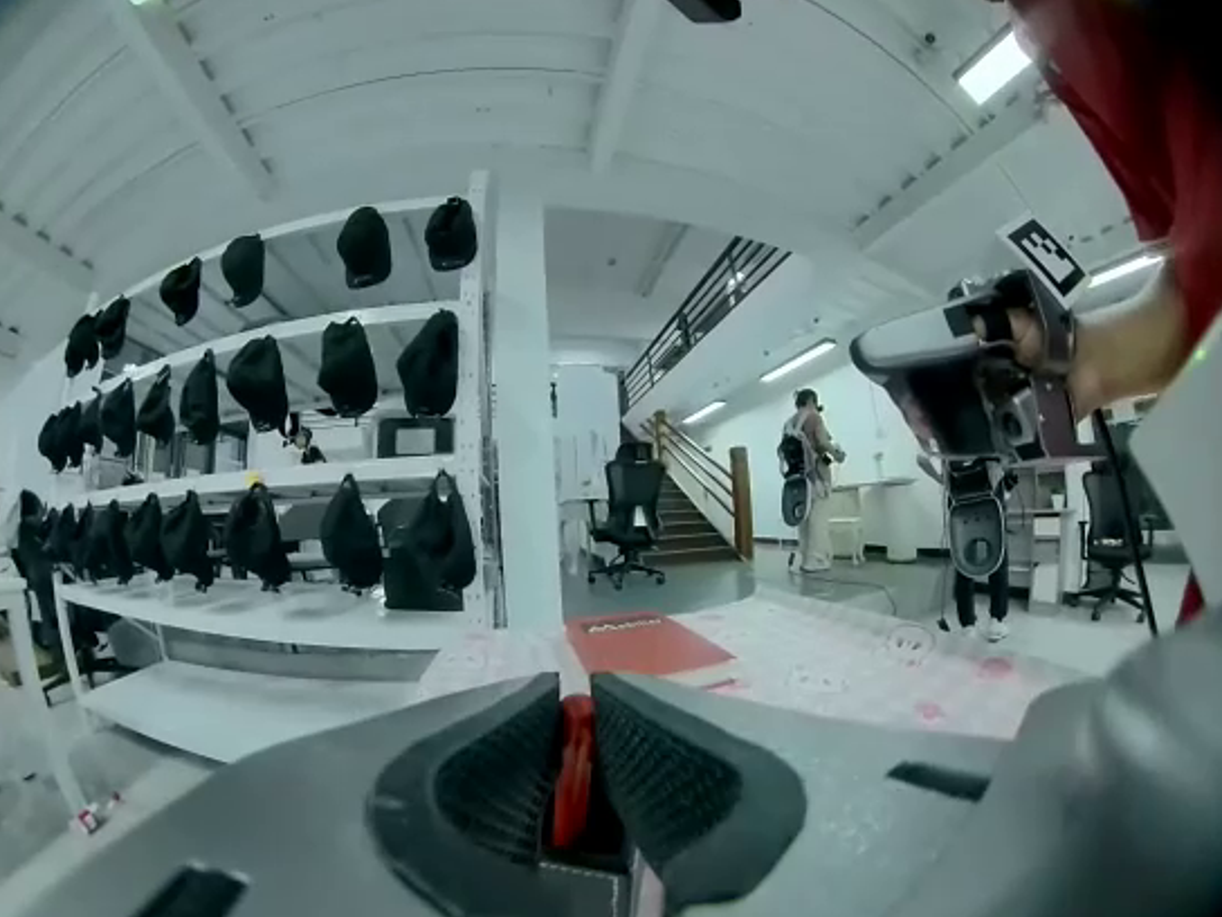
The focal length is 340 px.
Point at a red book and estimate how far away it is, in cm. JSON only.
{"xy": [652, 648], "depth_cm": 44.3}
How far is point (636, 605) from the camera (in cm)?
223.1
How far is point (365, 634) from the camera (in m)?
0.753
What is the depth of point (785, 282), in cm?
243.0
